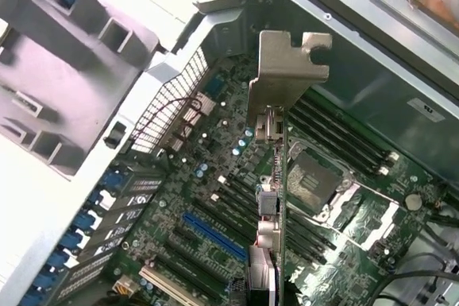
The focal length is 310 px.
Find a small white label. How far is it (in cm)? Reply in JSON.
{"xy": [430, 113], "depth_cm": 24.1}
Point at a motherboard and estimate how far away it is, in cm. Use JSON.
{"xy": [361, 200], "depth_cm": 36.8}
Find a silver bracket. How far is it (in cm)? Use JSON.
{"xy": [287, 71], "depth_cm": 10.8}
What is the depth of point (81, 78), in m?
0.384
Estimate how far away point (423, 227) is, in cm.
37.6
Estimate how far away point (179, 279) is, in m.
0.377
